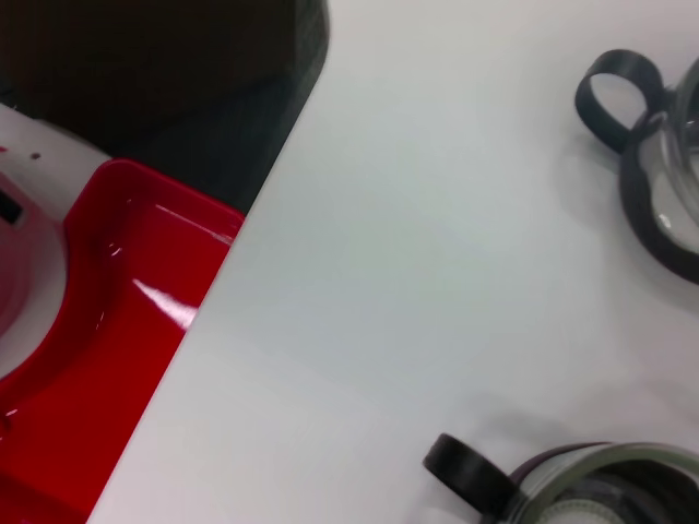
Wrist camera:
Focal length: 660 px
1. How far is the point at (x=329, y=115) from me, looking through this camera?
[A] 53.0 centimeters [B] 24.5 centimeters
B
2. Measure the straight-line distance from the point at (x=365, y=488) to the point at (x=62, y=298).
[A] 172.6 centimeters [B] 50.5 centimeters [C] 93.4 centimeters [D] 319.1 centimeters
B
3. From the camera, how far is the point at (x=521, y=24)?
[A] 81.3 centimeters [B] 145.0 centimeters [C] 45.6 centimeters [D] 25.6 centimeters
D
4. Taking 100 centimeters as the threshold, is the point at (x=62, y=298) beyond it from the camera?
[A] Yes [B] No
B
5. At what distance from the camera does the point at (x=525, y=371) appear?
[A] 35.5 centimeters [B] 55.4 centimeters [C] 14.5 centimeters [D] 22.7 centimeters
D
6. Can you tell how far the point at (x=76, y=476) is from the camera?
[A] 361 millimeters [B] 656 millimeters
B
